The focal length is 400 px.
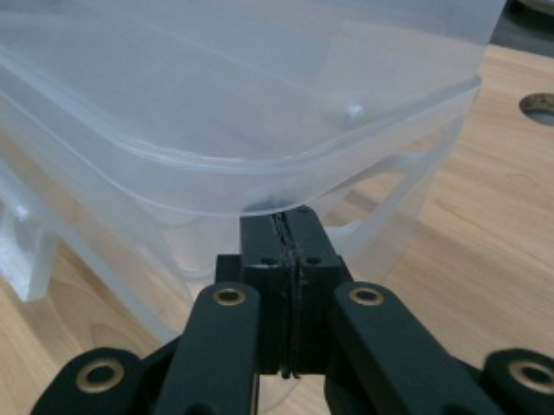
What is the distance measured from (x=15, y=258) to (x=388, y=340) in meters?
0.21

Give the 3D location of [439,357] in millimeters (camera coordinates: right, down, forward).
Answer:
(24, 22, 61)

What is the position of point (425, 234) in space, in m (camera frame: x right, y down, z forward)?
(0.100, 0.019, 0.282)

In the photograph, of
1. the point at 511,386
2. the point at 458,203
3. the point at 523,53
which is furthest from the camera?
the point at 523,53

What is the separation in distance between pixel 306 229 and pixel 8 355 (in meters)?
0.23

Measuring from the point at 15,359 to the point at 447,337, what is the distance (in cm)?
25.8

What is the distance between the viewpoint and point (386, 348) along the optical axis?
0.205 feet

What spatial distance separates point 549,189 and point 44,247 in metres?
0.34

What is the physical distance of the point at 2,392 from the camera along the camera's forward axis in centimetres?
21.8

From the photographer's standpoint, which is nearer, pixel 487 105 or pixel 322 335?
pixel 322 335

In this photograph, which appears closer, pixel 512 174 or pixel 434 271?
pixel 434 271

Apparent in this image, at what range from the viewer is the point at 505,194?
30.3cm

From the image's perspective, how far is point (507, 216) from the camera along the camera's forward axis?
11.39 inches

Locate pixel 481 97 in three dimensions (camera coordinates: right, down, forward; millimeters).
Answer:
(187, -101, 382)

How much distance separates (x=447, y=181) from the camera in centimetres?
31.4

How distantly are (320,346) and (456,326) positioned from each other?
0.18 m

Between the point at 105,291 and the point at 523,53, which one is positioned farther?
the point at 523,53

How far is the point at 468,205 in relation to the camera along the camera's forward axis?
29.8cm

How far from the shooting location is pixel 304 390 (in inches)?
8.53

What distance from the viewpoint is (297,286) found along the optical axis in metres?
0.09

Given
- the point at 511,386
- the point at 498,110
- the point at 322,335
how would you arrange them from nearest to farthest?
the point at 511,386 < the point at 322,335 < the point at 498,110

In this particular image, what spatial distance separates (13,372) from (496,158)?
37.3 centimetres

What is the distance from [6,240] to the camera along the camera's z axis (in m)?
0.21
